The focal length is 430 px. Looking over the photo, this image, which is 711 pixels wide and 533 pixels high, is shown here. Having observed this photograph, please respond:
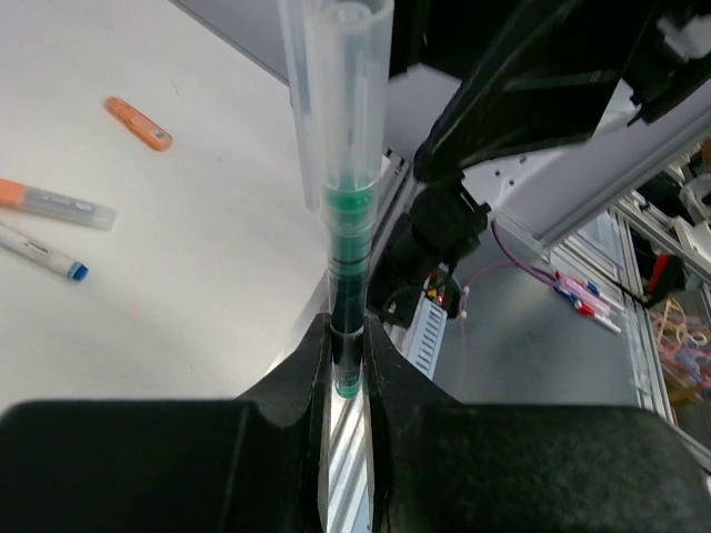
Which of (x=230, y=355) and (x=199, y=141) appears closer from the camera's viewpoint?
(x=230, y=355)

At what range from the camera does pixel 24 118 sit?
43.8 cm

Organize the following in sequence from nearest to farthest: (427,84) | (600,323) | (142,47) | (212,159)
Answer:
(212,159)
(142,47)
(427,84)
(600,323)

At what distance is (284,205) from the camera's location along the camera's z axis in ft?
1.818

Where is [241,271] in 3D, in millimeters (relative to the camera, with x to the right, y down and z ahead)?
(-125, 1, 468)

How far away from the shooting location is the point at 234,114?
60.3 cm

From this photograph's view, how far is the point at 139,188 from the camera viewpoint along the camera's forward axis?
18.10 inches

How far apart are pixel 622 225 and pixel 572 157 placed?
1.708ft

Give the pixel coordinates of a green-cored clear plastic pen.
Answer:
(353, 189)

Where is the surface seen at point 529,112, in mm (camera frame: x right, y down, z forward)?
(60, -55, 150)

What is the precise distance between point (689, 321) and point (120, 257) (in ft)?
9.247

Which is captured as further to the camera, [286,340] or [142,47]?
[142,47]

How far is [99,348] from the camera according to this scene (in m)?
0.356

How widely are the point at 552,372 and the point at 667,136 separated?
40.6 cm

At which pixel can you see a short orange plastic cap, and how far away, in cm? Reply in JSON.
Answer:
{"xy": [139, 123], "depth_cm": 49.4}

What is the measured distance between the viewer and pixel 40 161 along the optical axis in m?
0.420

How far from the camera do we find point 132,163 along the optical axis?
0.473 metres

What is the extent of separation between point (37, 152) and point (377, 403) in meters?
0.492

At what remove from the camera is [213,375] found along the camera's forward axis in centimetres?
39.1
